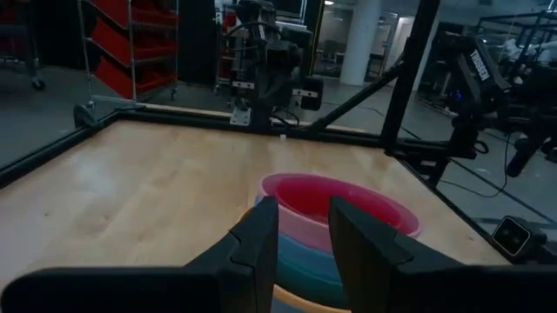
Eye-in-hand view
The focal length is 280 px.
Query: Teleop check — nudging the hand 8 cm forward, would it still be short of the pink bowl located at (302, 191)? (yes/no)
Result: Yes.
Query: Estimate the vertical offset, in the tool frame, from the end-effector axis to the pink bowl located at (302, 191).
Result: Down by 8.4 cm.
